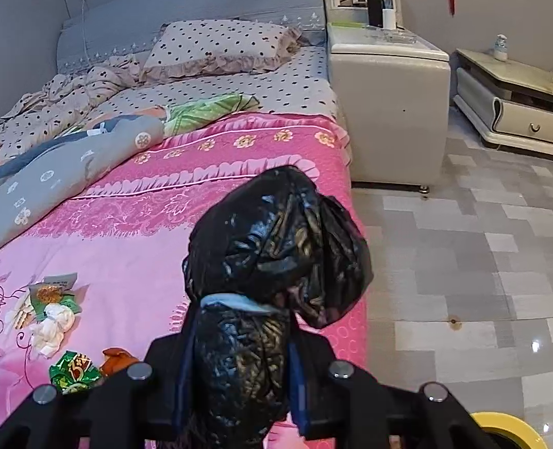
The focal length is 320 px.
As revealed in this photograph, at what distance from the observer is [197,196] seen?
1.776 feet

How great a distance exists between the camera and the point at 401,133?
1.109 metres

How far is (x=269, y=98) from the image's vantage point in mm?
1013

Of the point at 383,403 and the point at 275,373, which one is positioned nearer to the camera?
the point at 383,403

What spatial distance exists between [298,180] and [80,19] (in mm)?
2727

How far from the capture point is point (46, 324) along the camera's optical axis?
1.074ft

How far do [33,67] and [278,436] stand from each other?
261.9 cm

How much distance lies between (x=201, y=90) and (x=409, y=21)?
5.051 feet

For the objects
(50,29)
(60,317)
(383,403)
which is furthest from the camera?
(50,29)

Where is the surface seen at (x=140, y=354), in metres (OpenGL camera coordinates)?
(-0.155, -0.152, -0.321)

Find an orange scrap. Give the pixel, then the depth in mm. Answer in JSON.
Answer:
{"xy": [114, 359], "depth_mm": 293}

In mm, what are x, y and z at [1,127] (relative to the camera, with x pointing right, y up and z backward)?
(-1471, 553, -1176)

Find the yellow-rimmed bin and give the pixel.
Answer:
(532,448)

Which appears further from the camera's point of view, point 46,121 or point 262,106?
point 46,121

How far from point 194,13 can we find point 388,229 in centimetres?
165.0

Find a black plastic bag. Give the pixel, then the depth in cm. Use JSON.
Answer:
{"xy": [268, 294], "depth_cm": 9.4}

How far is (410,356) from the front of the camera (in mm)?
767

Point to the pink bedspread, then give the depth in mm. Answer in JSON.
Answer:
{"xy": [134, 242], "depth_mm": 479}

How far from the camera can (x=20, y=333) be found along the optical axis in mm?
346

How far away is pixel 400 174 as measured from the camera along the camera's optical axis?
123.9 cm

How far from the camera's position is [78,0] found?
1738 millimetres
